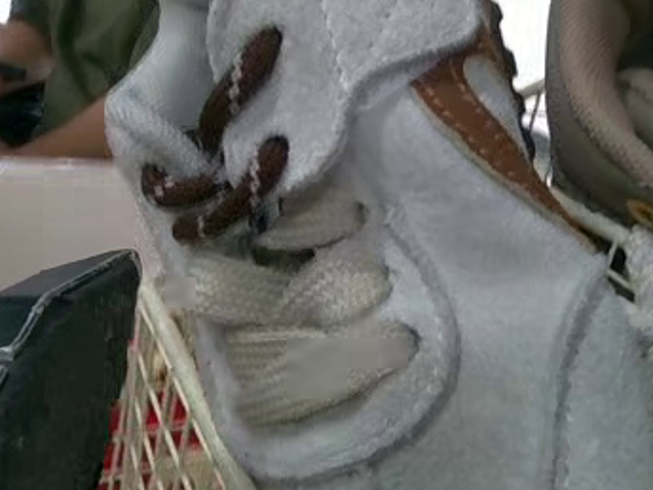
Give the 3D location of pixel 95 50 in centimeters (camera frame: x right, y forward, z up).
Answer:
(-30.2, 96.4, 25.5)

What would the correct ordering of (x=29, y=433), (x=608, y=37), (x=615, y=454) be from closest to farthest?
1. (x=29, y=433)
2. (x=615, y=454)
3. (x=608, y=37)

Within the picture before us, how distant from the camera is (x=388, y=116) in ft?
0.363

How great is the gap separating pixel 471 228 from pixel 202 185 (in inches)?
1.71

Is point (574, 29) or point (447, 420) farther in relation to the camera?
point (574, 29)

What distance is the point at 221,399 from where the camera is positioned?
0.378ft

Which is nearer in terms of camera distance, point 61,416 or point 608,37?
point 61,416

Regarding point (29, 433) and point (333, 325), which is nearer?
point (29, 433)

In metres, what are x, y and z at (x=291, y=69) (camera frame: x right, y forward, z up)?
(-0.005, 0.111, 0.027)

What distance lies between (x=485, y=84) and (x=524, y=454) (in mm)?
57

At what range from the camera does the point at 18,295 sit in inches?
3.12

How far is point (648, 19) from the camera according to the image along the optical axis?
0.465 ft

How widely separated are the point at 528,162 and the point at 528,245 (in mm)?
16

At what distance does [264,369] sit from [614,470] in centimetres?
4.9

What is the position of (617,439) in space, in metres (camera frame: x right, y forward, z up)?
(0.038, 0.098, -0.026)

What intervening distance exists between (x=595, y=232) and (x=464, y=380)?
0.141 ft

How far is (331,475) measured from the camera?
101 millimetres

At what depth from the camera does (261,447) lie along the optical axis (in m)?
0.109

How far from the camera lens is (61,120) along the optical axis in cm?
99.5

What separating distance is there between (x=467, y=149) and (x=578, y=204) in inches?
1.35

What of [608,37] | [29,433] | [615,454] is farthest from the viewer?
[608,37]

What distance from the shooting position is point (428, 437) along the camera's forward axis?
0.326ft

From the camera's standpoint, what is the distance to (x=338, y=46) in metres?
0.109
